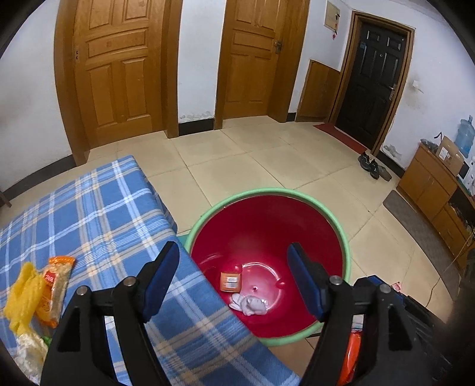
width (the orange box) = 0.05 meters
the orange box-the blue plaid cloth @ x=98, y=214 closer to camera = the blue plaid cloth
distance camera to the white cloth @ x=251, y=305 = 0.36 meters
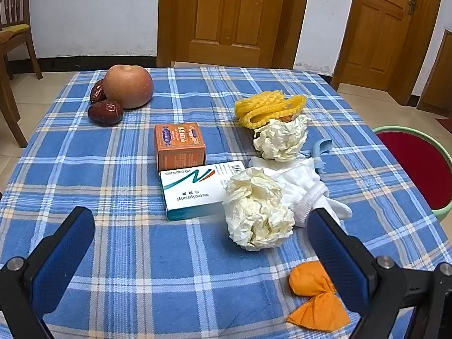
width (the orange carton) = 0.05 meters
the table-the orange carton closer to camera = the table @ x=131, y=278
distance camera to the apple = 0.34 meters
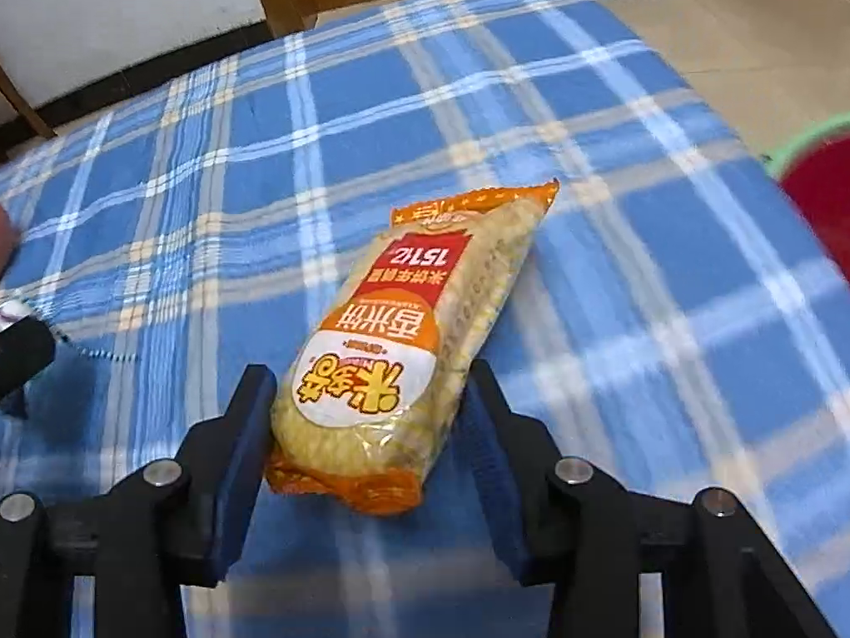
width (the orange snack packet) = 0.04 meters
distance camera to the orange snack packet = 0.11 meters
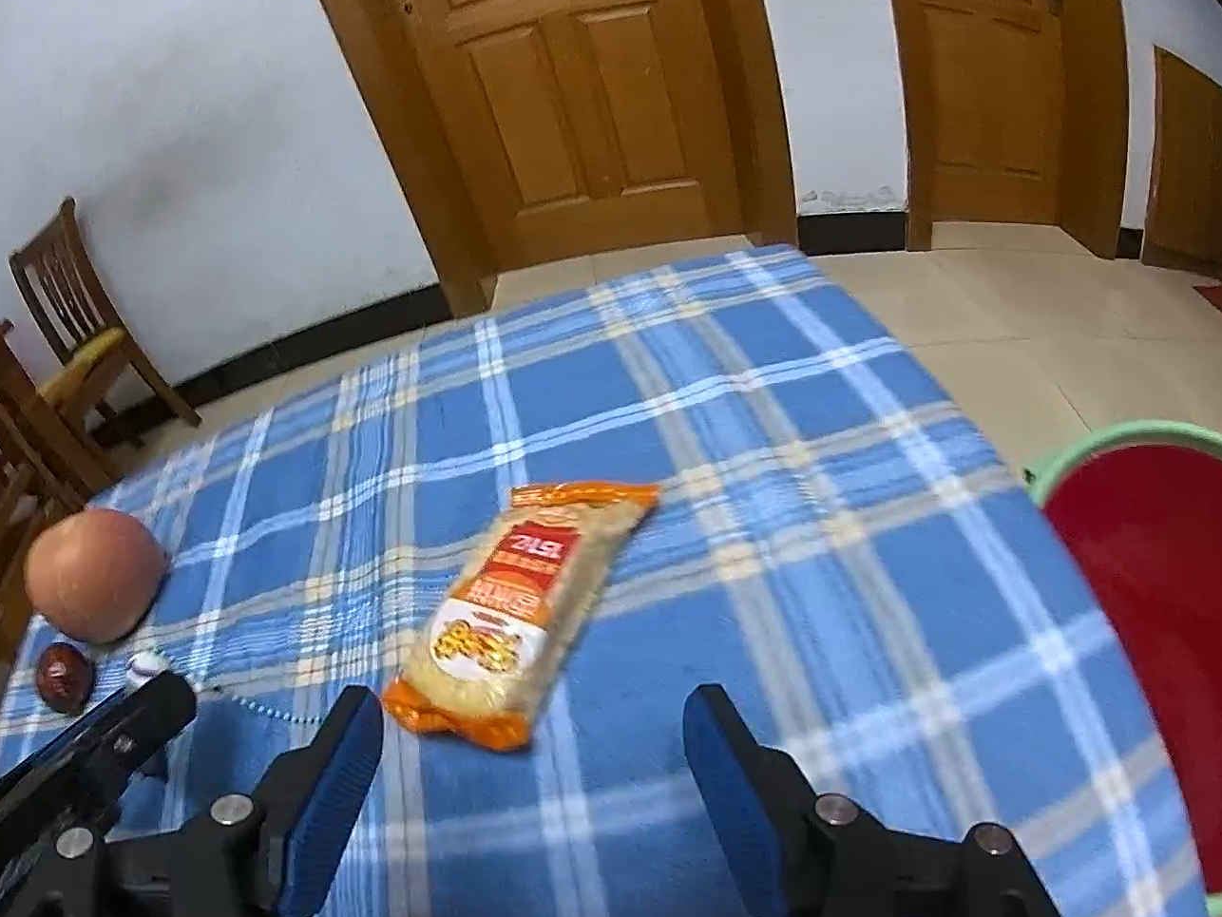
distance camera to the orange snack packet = 0.16 meters
